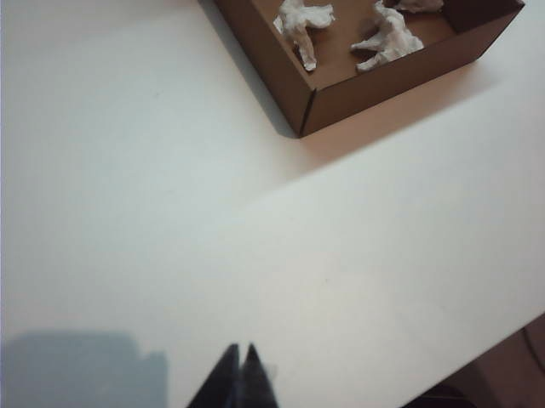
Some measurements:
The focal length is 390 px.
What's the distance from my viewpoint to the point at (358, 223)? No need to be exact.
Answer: ~30 centimetres.
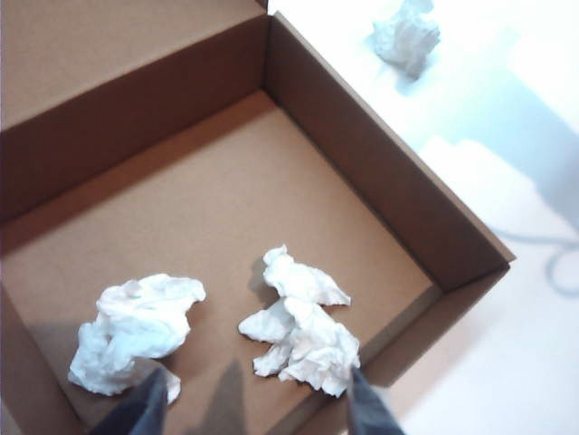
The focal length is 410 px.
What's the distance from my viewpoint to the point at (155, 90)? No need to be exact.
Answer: ~22 centimetres.
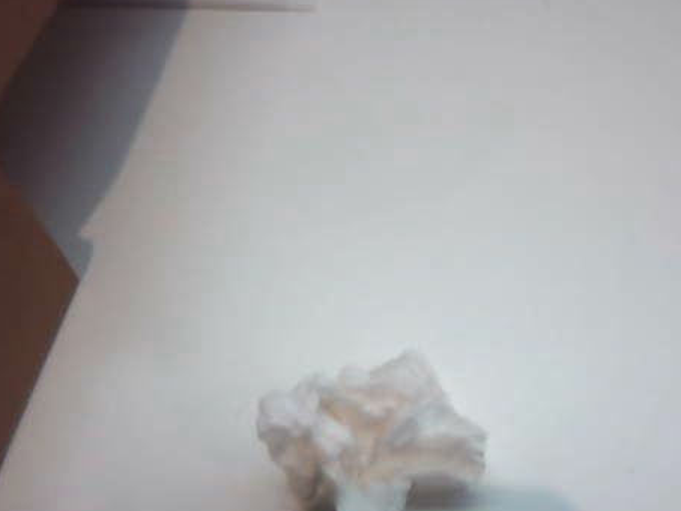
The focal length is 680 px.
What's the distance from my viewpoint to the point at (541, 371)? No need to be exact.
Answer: ~20 centimetres.
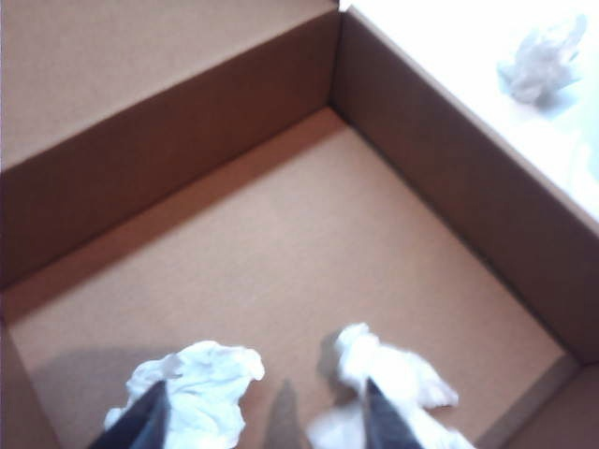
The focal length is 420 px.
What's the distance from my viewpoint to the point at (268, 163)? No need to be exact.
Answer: ~23 centimetres.
